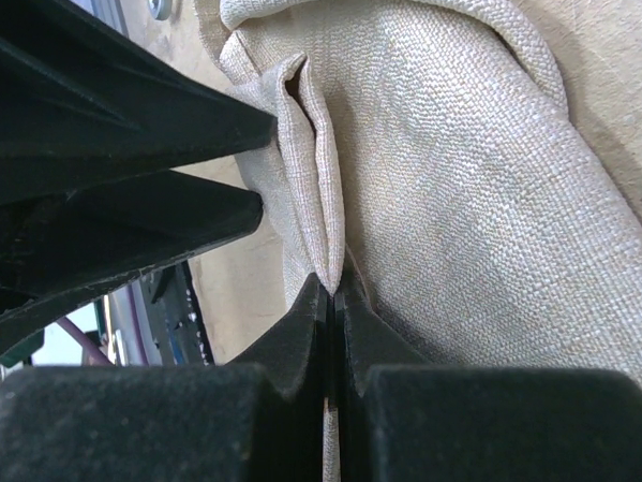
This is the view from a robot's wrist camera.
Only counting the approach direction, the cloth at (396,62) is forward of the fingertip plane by 11 mm.
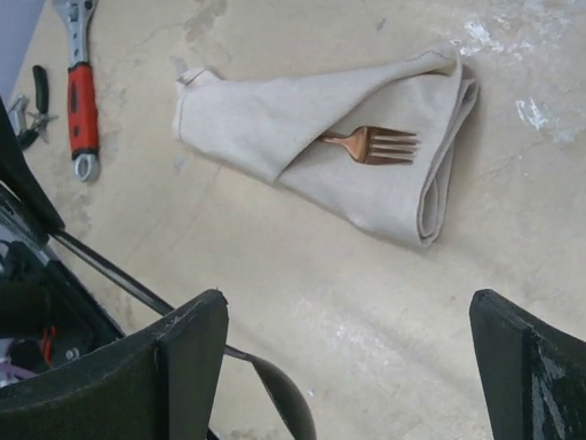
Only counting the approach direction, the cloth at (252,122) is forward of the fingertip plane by 242 mm.
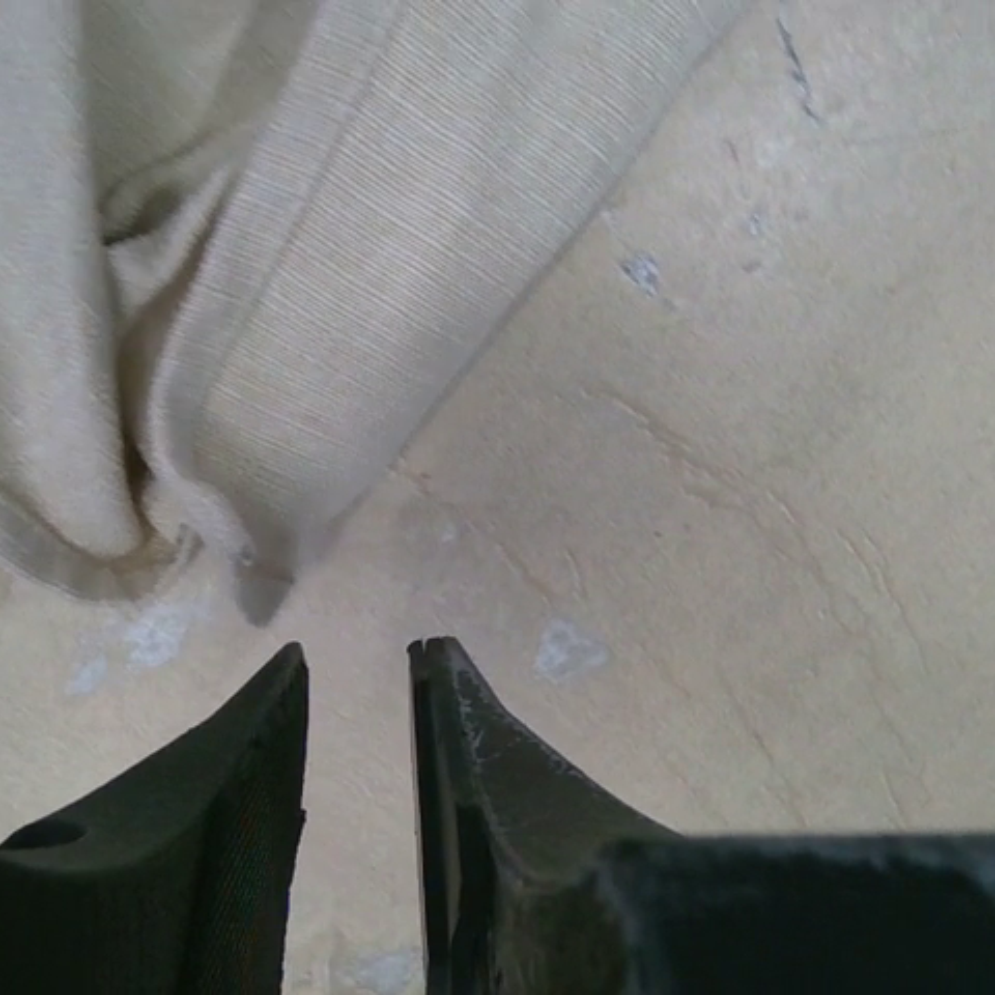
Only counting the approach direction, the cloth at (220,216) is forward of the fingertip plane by 39 mm.
